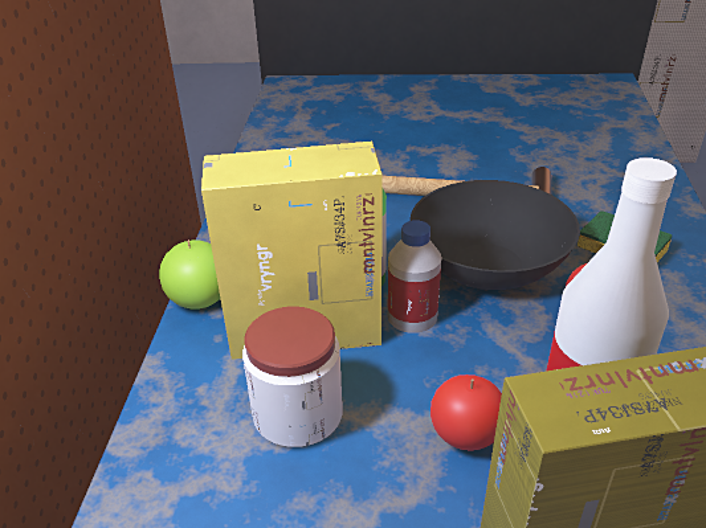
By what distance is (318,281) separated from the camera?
73.3cm

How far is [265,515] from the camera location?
0.624 metres

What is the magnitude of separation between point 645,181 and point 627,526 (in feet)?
0.747

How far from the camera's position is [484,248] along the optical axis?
3.059 ft

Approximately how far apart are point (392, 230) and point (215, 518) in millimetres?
476

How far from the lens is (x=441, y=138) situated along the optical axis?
1183mm

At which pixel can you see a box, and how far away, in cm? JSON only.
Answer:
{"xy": [298, 237], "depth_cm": 69.8}

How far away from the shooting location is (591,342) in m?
0.541

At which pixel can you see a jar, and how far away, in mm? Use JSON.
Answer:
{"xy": [293, 376], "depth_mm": 626}

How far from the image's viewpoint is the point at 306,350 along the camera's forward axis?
63.4 centimetres

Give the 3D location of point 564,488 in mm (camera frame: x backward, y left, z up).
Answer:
(-446, -130, -138)

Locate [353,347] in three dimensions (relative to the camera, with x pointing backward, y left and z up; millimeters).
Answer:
(-793, 0, -92)

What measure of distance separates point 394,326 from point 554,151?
0.476 meters

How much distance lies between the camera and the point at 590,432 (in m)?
0.431

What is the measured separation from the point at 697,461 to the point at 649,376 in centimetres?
5.8

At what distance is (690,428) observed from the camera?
433 millimetres
